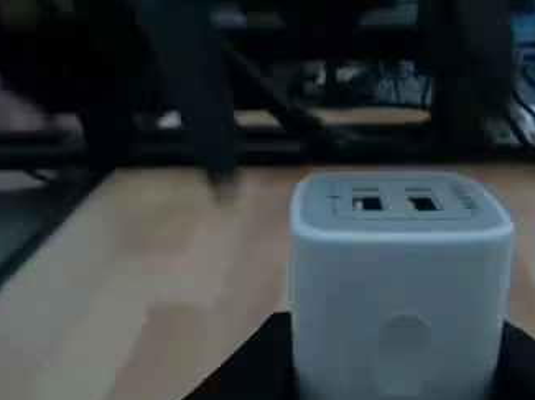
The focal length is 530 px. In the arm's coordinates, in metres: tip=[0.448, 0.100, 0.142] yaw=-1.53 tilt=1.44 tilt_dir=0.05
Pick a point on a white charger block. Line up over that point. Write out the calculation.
White charger block: at (404, 234)
Going straight down, the gripper lands at: (380, 333)
Error right in the picture ≈ 0.001 m
Error up in the picture ≈ -0.023 m, after correcting for the viewing angle (in raw pixels, the point is above the landing spot)
Picture right, in the arm's axes = (cos(yaw), sin(yaw)) = (cos(-1.53), sin(-1.53)) = (0.041, -0.999)
Picture up, in the arm's axes = (-sin(yaw), cos(yaw)) = (0.999, 0.041)
Move = error right × picture right + error up × picture up = 0.001 × (0.041, -0.999) + (-0.023) × (0.999, 0.041) = (-0.023, -0.002) m
Goal = tip + move = (0.448, 0.100) + (-0.023, -0.002) = (0.425, 0.098) m
Distance to move = √((-0.023)² + (-0.002)²) = 0.023 m
Lined up already (within 0.02 m)? 0.023 ≥ 0.02, so no
